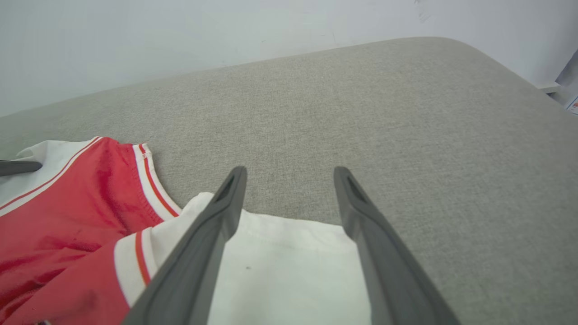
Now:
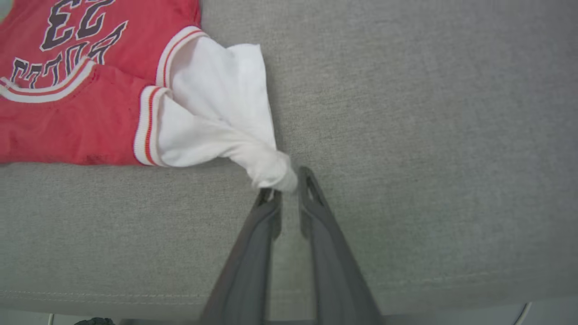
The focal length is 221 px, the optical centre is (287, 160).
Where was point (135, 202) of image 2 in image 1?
out of view
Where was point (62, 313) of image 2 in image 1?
out of view
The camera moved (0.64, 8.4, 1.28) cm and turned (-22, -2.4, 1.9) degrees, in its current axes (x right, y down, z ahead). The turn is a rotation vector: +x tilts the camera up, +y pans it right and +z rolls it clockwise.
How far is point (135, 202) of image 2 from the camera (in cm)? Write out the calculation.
Same point in image 1: out of view, so can't triangulate
Estimated depth ≈ 15.2 cm
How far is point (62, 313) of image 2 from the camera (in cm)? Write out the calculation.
Same point in image 1: out of view, so can't triangulate
Estimated depth ≈ 15.3 cm
